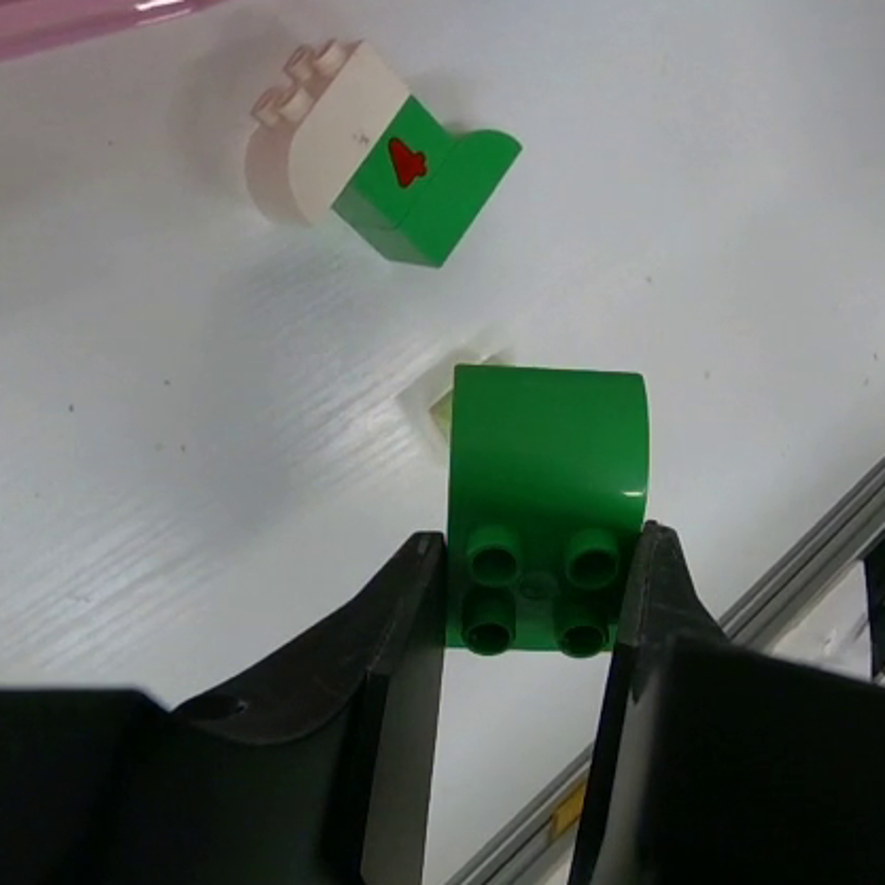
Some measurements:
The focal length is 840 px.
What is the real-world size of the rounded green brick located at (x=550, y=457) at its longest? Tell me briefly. 48 mm or so.
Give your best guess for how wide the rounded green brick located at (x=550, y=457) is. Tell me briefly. It measures about 31 mm.
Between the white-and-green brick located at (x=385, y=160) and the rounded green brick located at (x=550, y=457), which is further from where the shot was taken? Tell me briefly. Farther: the white-and-green brick
